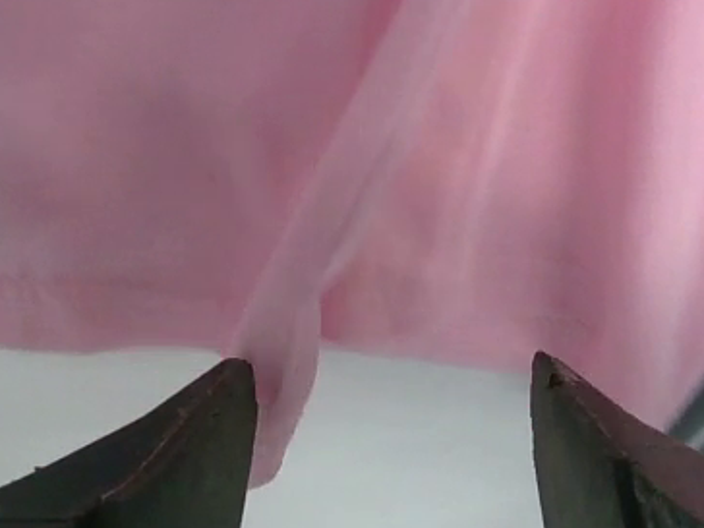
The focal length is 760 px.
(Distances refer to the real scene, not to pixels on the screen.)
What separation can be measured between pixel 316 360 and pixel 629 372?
3.52 inches

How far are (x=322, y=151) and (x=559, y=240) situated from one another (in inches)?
2.57

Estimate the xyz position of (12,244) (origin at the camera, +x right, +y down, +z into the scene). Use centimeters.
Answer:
(-7.9, -0.4, 17.9)

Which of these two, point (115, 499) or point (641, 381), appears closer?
point (115, 499)

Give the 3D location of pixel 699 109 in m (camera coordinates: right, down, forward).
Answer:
(0.076, -0.034, 0.163)

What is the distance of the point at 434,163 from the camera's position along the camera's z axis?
17.2 cm

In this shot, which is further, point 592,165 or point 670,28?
point 592,165

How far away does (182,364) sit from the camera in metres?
0.213

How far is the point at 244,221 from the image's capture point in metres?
0.180

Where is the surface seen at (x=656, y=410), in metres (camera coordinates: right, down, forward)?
(0.094, 0.046, 0.228)

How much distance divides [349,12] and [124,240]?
0.076 metres

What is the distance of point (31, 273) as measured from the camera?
184mm

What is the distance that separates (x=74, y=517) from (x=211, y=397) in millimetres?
48

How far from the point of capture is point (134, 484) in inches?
3.36

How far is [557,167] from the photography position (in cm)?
17.6

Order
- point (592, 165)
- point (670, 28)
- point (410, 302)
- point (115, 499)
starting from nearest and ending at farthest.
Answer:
1. point (115, 499)
2. point (670, 28)
3. point (592, 165)
4. point (410, 302)

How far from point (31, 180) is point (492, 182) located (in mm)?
103

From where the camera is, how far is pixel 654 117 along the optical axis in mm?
163

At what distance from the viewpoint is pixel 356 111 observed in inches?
6.37

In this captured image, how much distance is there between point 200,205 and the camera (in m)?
0.176

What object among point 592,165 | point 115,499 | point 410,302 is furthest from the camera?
point 410,302

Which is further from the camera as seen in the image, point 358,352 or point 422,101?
point 358,352
